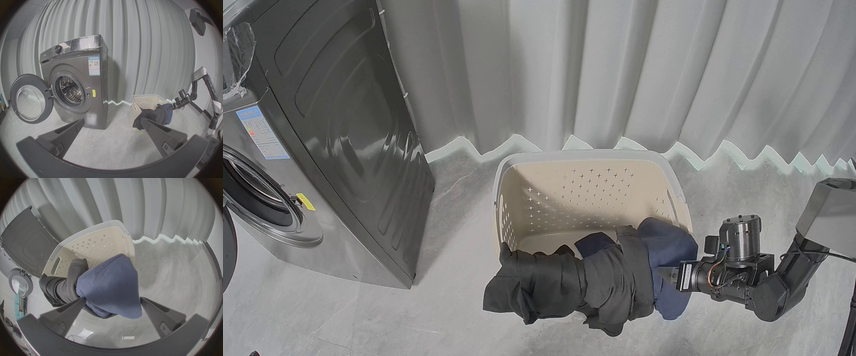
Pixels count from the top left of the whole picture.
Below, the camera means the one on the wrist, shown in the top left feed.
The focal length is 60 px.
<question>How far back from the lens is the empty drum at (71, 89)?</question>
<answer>742 millimetres</answer>
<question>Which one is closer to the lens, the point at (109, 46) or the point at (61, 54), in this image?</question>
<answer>the point at (61, 54)</answer>
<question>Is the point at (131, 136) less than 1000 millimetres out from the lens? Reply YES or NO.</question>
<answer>YES</answer>
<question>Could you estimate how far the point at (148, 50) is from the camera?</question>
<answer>689 millimetres</answer>
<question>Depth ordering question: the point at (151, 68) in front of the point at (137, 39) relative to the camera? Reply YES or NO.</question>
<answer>NO</answer>
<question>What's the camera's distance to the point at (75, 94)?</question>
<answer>721 millimetres</answer>
